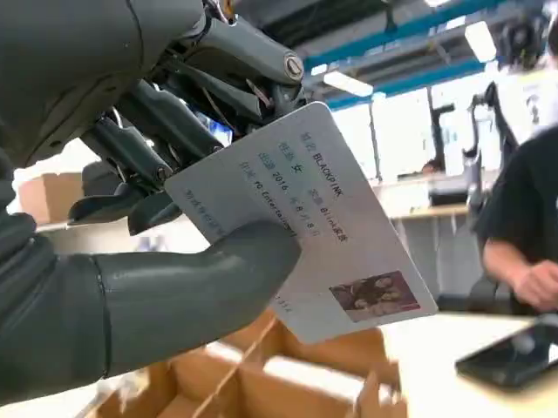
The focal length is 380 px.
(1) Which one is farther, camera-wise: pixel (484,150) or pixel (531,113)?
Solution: Pixel (484,150)
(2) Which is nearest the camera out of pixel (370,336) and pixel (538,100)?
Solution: Pixel (370,336)
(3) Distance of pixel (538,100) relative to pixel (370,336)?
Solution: Approx. 1.70 m
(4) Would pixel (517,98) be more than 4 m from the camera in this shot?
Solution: Nope
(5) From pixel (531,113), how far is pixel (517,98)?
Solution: Approx. 0.09 m
